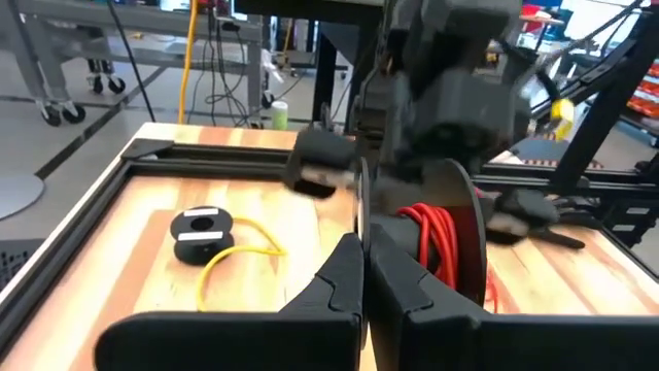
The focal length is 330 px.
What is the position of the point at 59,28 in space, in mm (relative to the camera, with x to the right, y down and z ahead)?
(-1583, -930, 1913)

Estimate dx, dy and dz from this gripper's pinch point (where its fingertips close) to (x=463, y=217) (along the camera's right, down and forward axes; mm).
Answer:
(34, -9, 1)

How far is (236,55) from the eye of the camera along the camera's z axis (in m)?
1.990

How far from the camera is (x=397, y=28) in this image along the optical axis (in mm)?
271

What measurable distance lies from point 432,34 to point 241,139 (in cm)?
47.2

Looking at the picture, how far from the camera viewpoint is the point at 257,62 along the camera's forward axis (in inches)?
76.41

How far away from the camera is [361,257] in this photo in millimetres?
83

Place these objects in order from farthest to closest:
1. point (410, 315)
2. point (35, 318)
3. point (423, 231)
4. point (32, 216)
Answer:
point (32, 216) → point (35, 318) → point (423, 231) → point (410, 315)

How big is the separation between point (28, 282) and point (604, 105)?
77.2 centimetres

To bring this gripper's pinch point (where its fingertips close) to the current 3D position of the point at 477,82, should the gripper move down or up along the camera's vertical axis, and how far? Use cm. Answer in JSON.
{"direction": "up", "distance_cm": 8.0}

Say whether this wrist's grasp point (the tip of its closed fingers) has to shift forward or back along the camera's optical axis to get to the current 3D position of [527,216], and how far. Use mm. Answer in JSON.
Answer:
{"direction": "forward", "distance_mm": 118}

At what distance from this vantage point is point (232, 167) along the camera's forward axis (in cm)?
51.3

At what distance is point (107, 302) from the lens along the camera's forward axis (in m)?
0.321

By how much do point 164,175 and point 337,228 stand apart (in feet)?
0.892

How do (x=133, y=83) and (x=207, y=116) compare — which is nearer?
(x=207, y=116)

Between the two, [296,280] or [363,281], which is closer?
[363,281]

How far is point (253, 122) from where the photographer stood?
212.4 cm

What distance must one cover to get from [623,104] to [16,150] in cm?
244.7

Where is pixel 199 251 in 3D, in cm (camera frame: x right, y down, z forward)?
(-14.6, 7.0, 36.6)

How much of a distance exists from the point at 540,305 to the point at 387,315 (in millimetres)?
407

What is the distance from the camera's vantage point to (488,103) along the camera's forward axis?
0.622 ft

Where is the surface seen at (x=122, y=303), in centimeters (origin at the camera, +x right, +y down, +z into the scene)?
(-20.5, 11.2, 32.2)

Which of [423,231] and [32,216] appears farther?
[32,216]

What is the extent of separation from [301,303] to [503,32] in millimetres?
224

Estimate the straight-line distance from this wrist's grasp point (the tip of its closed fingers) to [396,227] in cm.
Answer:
1.6

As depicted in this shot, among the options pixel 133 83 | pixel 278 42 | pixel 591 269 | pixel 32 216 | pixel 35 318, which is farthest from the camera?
pixel 278 42

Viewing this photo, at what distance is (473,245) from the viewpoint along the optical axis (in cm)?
10.4
